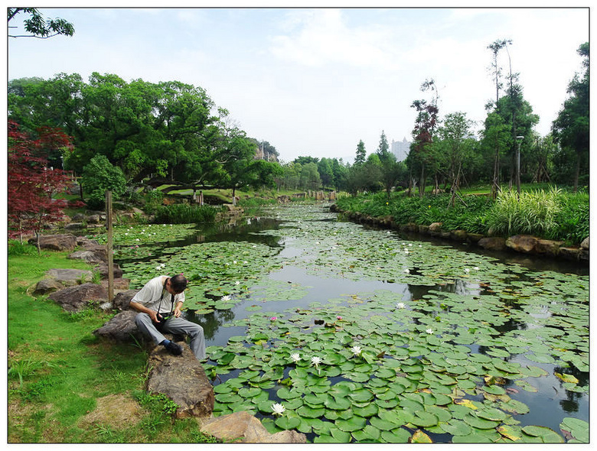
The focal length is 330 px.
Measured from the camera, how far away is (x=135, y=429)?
2.17 metres

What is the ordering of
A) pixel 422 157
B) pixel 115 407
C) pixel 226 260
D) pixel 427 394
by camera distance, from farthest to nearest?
1. pixel 422 157
2. pixel 226 260
3. pixel 427 394
4. pixel 115 407

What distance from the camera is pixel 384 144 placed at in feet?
211

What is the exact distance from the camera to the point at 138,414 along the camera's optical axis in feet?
7.63

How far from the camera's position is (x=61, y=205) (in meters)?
7.27

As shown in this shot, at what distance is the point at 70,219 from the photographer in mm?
17016

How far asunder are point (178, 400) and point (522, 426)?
2597 millimetres

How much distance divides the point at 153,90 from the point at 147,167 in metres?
5.27

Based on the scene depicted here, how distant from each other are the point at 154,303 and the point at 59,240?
733cm

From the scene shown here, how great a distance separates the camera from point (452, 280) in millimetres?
6543

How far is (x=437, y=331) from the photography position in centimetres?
418

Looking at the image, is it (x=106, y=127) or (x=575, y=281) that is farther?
(x=106, y=127)

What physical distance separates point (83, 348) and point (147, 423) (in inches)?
63.7

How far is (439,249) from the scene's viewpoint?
9922 millimetres

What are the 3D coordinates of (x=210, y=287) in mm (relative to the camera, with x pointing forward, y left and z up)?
(6082, 1617, -1127)

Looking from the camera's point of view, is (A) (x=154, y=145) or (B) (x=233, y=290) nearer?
(B) (x=233, y=290)

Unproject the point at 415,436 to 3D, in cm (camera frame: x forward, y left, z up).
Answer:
(234, -83, -149)

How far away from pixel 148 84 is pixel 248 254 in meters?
20.3

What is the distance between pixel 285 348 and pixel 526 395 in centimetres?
231

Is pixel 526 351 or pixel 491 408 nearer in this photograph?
pixel 491 408

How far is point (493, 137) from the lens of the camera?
50.5 feet

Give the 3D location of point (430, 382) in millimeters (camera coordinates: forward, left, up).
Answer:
(3037, -1206, -1436)

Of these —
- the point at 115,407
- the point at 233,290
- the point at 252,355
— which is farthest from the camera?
the point at 233,290
